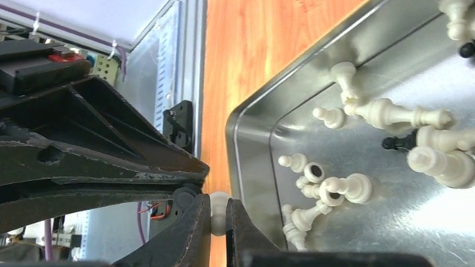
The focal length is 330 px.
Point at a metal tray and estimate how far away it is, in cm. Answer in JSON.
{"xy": [460, 226], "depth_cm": 17.2}
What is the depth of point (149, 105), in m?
0.55
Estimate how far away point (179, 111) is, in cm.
44.1
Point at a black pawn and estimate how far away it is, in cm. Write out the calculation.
Position in the image: (393, 142)
Opposite edges: (383, 148), (416, 138)
Apparent size = √((416 − 383)² + (148 − 138)²) = 34 px
Physical size ≈ 2.0 cm
Depth = focal length × physical size ÷ apparent size = 330 × 2.0 ÷ 34 = 19.4 cm
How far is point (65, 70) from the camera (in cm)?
15.3
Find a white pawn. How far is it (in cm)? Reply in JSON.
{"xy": [353, 185], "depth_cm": 21.2}
